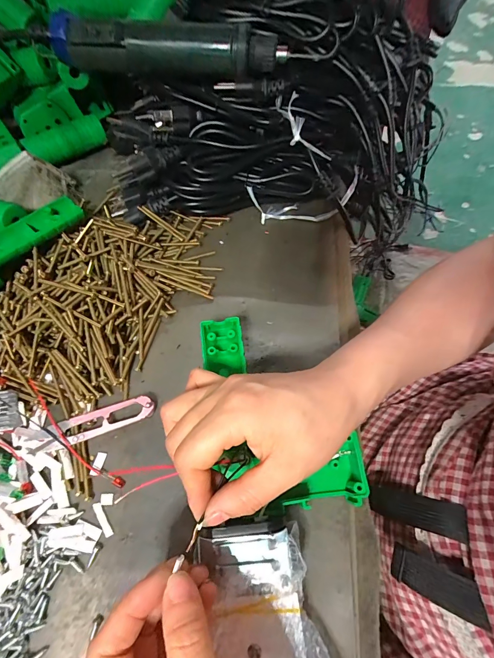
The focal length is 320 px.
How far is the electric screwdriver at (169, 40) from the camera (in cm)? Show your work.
Opposite edges: (49, 37), (288, 55)
True span across the view ~ 24.1 cm
Span in the image = sqrt((288 - 49)**2 + (55 - 37)**2) = 240 px
Distance = focal length * true span / span in the image = 320 * 24.1 / 240 = 32.1 cm
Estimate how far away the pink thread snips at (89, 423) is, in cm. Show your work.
Opposite edges: (34, 449), (154, 409)
True span across the view ~ 10.5 cm
Span in the image = sqrt((154 - 34)**2 + (449 - 409)**2) = 126 px
Distance = focal length * true span / span in the image = 320 * 10.5 / 126 = 26.7 cm
